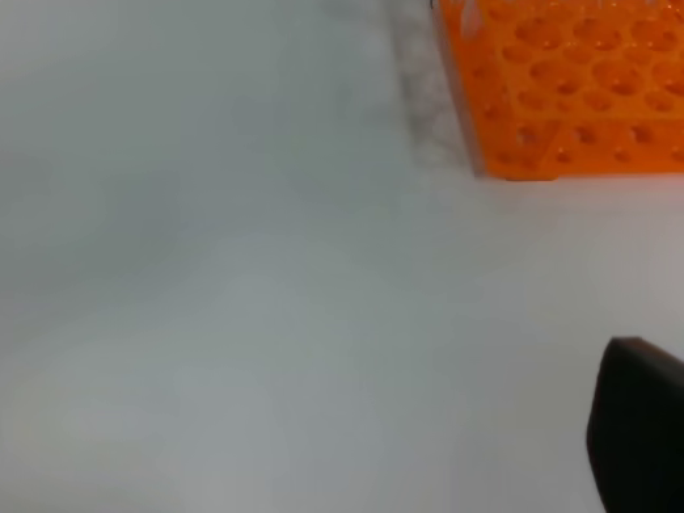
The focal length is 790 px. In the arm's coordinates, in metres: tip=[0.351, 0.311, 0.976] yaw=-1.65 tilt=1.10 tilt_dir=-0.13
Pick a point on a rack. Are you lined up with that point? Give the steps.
Rack: pixel (579, 80)
Where the gripper would land, going straight down: below the image
Gap right in the image ≈ 0.179 m
Gap up in the image ≈ 0.263 m
Image right, in the arm's axes = (cos(yaw), sin(yaw)) = (cos(-1.65), sin(-1.65)) = (-0.079, -0.997)
Image up, in the arm's axes = (-sin(yaw), cos(yaw)) = (0.997, -0.079)
Move = gap right × image right + gap up × image up = 0.179 × (-0.079, -0.997) + 0.263 × (0.997, -0.079) = (0.248, -0.199) m
Target = tip + move = (0.351, 0.311) + (0.248, -0.199) = (0.599, 0.112) m
Distance to move = √(0.248² + (-0.199)²) = 0.318 m
Lined up (within 0.02 m)? 0.318 ≥ 0.02, so no
